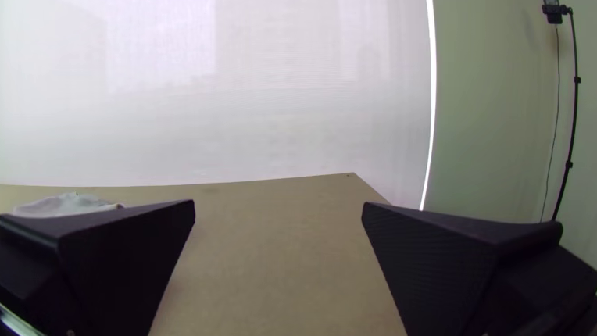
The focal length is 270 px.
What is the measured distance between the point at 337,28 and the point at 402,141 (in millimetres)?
335

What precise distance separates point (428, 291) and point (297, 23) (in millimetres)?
582

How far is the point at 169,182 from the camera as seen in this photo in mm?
561

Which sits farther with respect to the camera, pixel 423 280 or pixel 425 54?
pixel 425 54

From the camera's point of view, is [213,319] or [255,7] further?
[255,7]

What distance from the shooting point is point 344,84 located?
596 millimetres

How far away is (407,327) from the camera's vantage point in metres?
0.073

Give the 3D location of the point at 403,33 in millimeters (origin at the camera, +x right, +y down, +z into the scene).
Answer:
(278, -336, 592)

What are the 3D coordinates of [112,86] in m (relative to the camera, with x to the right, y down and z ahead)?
(-0.413, -0.173, 0.471)

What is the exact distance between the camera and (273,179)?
0.573 meters

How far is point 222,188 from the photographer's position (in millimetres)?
525

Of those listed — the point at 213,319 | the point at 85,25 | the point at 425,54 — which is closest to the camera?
the point at 213,319

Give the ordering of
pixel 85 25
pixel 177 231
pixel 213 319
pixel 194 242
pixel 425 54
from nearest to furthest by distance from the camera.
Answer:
pixel 177 231 < pixel 213 319 < pixel 194 242 < pixel 85 25 < pixel 425 54

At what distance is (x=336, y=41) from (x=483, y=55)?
38.8 cm

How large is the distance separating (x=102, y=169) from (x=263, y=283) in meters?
0.498

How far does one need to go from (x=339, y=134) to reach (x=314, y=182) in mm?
146

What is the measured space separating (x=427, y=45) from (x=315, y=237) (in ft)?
1.950

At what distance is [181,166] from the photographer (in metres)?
0.558

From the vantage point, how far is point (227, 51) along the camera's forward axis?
0.514m

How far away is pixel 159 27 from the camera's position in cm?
46.1

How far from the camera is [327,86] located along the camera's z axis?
587 millimetres

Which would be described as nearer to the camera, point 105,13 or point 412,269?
point 412,269

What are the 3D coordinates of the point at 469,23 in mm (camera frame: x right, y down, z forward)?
(448, -350, 511)
